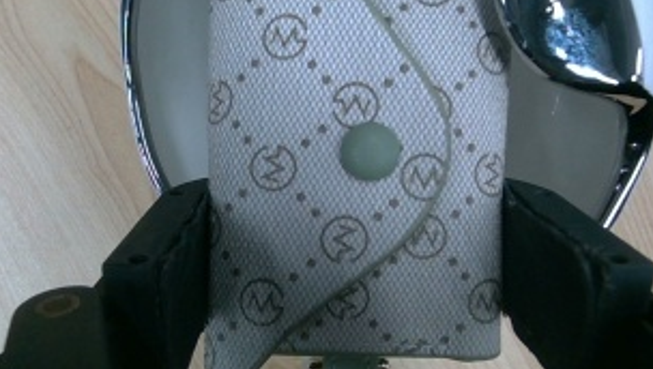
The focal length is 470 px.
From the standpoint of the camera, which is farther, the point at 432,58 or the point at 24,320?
the point at 432,58

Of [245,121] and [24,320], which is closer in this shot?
[24,320]

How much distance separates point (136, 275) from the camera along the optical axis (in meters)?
0.07

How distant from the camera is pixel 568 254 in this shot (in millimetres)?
72

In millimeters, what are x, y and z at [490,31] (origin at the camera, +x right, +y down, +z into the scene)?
(30, -28, 85)

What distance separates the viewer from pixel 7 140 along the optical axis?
7.20 inches

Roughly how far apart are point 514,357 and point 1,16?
0.876ft

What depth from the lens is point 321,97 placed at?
0.08 m

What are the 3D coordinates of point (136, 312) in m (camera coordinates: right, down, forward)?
(-0.027, 0.018, 0.066)

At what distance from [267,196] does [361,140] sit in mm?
20

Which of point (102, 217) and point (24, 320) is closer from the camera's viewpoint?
point (24, 320)

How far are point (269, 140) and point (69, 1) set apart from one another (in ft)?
0.48

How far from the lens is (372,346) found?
8.7 cm

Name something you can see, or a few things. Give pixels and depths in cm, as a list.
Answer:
- small grey pouch (355, 161): 8.4 cm
- round chrome-rimmed dish (132, 84): 12.1 cm

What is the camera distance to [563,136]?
109 millimetres

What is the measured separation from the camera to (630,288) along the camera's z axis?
0.217 ft

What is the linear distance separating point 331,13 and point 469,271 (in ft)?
0.17

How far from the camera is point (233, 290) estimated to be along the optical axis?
0.09 meters
